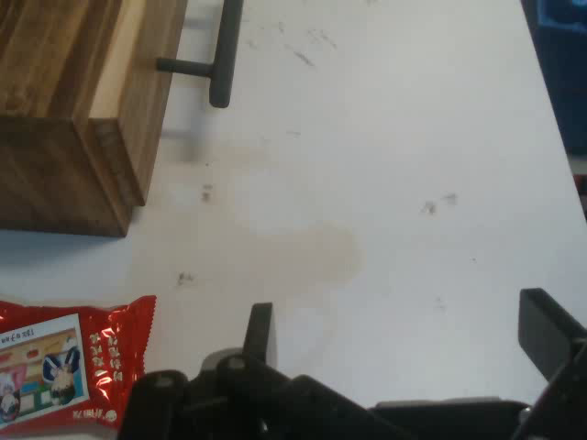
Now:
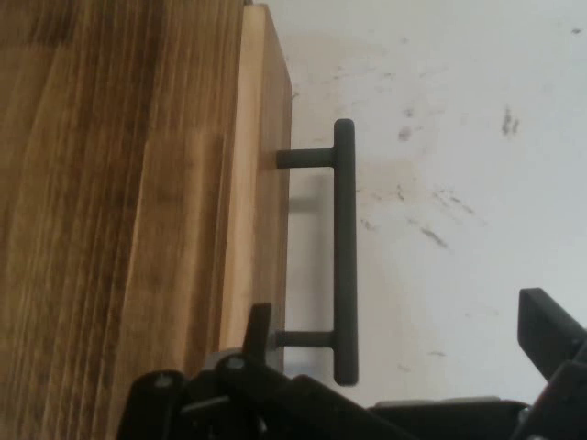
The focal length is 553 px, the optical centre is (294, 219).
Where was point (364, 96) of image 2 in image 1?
out of view
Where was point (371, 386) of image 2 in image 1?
[237, 150]
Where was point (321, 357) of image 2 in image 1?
[197, 128]
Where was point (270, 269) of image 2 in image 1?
[164, 18]
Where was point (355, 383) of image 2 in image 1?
[226, 106]
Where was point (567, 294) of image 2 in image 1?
[399, 105]
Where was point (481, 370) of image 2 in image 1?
[327, 147]
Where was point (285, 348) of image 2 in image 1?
[166, 119]
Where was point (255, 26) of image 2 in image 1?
out of view
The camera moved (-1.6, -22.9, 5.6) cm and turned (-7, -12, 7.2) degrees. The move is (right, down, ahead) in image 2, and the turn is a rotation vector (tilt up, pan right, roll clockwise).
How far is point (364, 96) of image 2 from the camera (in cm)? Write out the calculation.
In image 1: out of view, so can't triangulate
Estimated depth ~ 47.9 cm
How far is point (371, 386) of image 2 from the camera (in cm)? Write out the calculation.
In image 1: (237, 150)
Lens distortion: small
With the camera's turn undone = (237, 150) rotated by (7, 12, -7.2) degrees = (340, 81)
Parallax in y = 81 - 386 = -305 px
Pixels from centre = 81 - 219 = -138 px
Depth = (focal length * move down - pixels from centre * move ahead) / parallax = (553 * (-22.9) - (-138) * 5.6) / (-305) = (-12663.7 - (-772.8)) / (-305) = -11890.9 / (-305) = 39.0 cm
